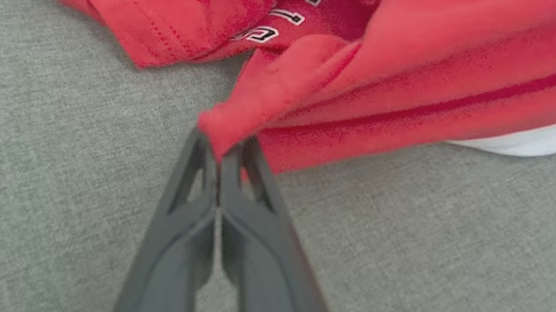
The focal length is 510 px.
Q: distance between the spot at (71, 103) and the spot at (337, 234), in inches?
3.7 inches

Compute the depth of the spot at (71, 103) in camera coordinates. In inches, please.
6.0 inches

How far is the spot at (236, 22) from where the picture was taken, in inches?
6.8 inches

